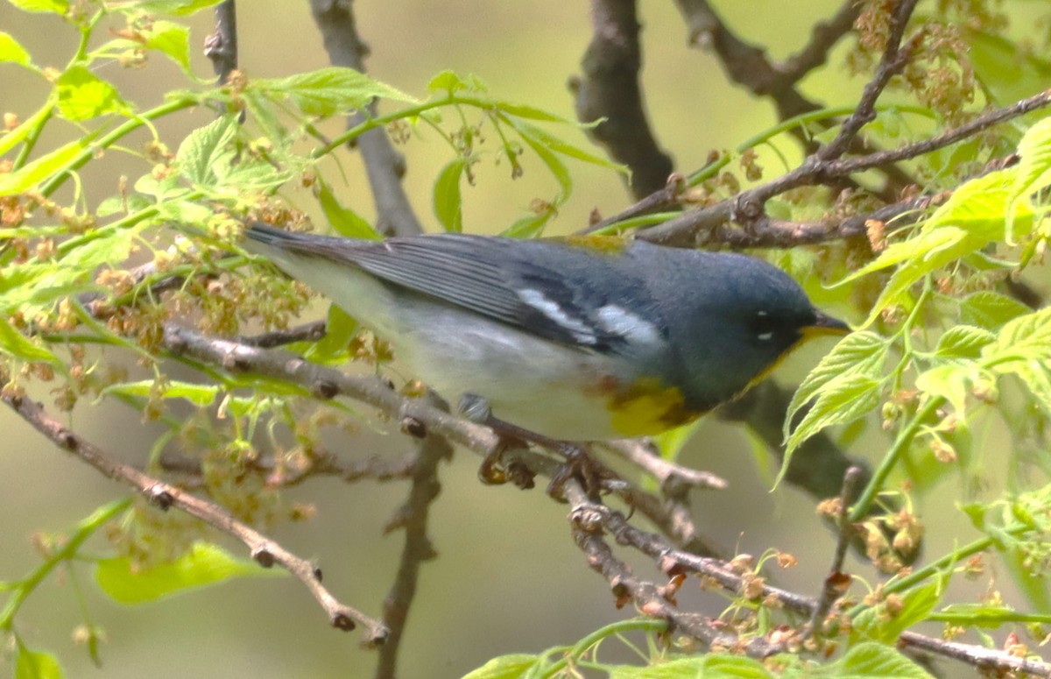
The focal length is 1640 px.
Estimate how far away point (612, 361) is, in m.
0.280
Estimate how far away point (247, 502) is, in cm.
26.5
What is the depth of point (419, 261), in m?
0.291
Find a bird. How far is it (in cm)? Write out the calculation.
Position in the image: (560, 322)
Edges: (249, 247), (846, 331)
Span in the image = sqrt((846 - 249)^2 + (331 - 247)^2) = 603 px
Physical span ≈ 10.5 cm
Distance from the camera = focal length * physical span / span in the image = 1640 * 10.5 / 603 = 28.6 cm
